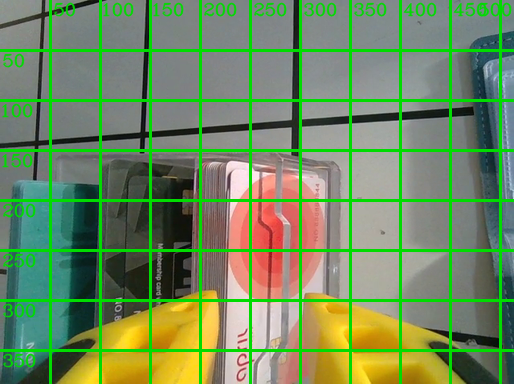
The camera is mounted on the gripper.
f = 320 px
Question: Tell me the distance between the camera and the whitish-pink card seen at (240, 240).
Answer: About 11.6 cm

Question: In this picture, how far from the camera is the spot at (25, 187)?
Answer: About 12.1 cm

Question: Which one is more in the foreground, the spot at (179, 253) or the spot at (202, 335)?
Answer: The spot at (202, 335)

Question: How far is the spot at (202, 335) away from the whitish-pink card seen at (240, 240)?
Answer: About 4.8 cm

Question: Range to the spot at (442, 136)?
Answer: About 14.3 cm

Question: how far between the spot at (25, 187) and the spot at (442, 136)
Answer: About 17.6 cm

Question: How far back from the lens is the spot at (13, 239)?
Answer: About 11.7 cm

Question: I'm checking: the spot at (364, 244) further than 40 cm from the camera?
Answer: No

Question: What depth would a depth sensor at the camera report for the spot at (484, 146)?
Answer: About 13.5 cm

